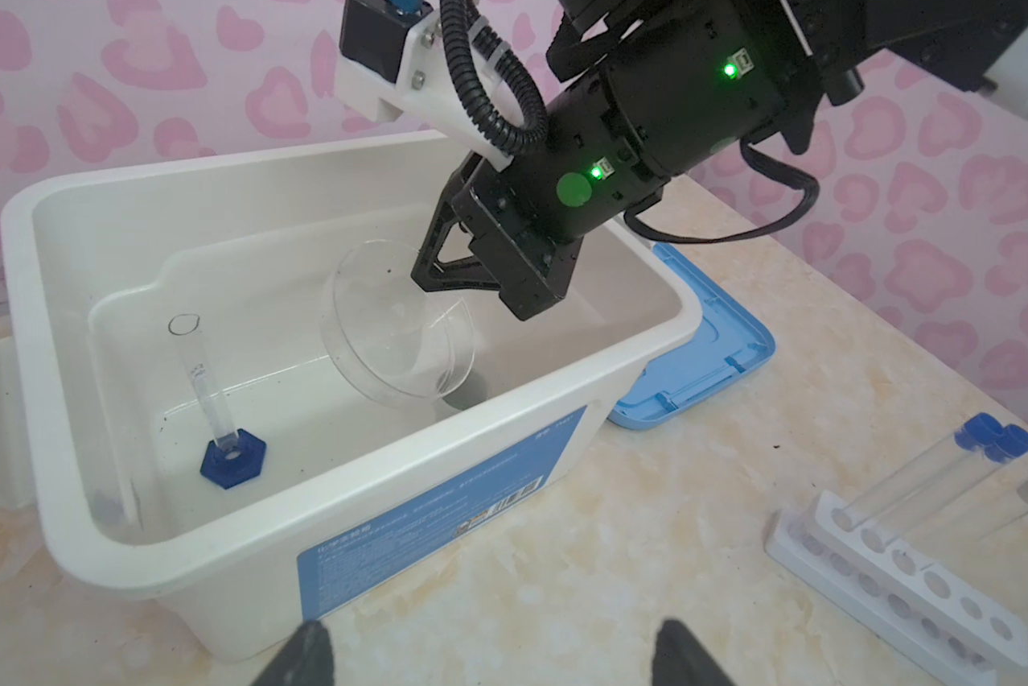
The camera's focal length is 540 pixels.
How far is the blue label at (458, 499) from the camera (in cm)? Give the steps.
True size ≈ 17.9 cm
Endpoints: (300, 590), (571, 435)
Size in pixels = √((571 − 300)² + (590 − 435)²) = 312 px
Distance = focal length × true size ÷ size in pixels = 540 × 17.9 ÷ 312 = 31.0 cm
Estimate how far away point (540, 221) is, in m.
0.247
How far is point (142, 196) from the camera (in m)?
0.310
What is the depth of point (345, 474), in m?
0.204
